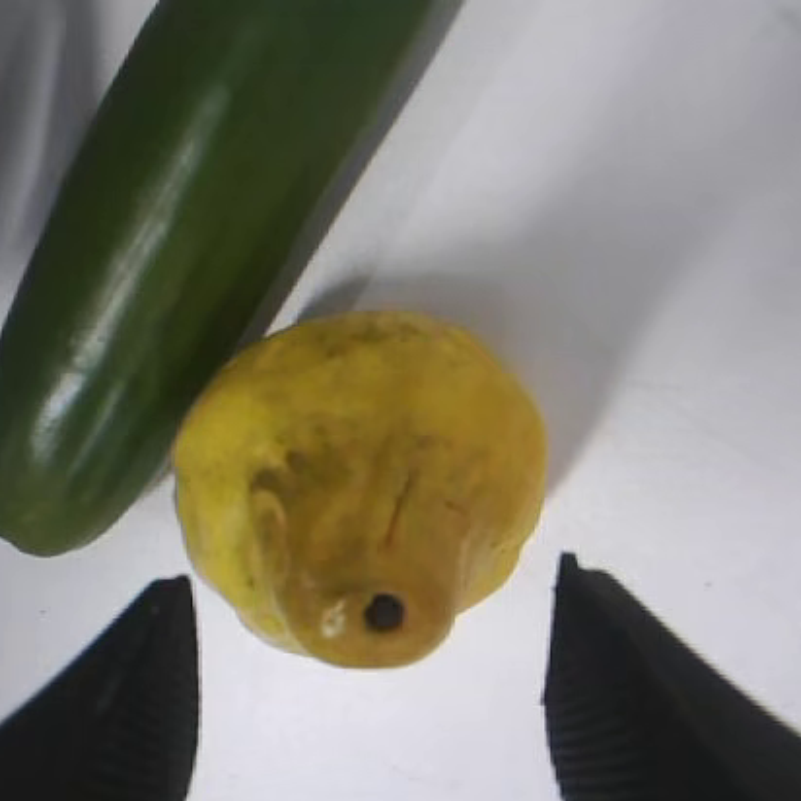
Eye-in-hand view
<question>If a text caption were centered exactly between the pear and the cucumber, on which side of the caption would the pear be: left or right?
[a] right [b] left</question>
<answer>[a]</answer>
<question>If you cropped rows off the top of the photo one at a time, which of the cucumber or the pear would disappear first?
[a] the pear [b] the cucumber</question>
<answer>[b]</answer>
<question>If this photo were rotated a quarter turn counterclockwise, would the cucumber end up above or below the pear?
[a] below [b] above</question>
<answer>[a]</answer>
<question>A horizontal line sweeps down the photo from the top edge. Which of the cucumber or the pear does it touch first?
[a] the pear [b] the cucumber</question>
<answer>[b]</answer>
